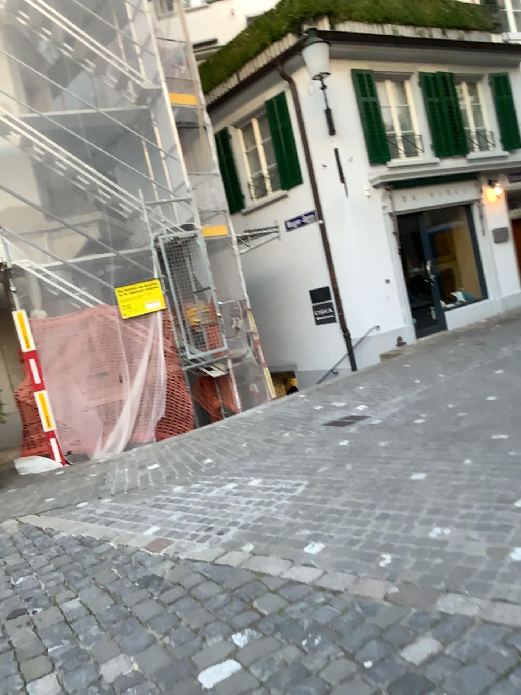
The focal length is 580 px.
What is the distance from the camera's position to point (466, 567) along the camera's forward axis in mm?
2625

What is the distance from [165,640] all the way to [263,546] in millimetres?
919

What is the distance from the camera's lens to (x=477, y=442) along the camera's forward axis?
4.33 m

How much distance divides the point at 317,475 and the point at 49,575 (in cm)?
199

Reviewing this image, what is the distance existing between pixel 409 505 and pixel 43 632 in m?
2.11

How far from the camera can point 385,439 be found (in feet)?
16.1

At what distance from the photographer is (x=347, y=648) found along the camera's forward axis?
225 cm

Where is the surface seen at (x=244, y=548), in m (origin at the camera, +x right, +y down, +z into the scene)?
(-0.09, 1.23, 3.39)

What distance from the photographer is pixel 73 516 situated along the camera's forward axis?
482 centimetres

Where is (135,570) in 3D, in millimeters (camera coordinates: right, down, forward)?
(-738, 1375, 3443)

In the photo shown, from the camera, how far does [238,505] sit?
4.15 metres

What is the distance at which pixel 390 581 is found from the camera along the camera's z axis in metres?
2.67

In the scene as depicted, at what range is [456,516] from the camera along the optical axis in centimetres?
316

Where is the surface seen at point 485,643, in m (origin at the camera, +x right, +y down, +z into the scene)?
(0.82, 1.10, 2.09)

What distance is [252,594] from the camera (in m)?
2.84
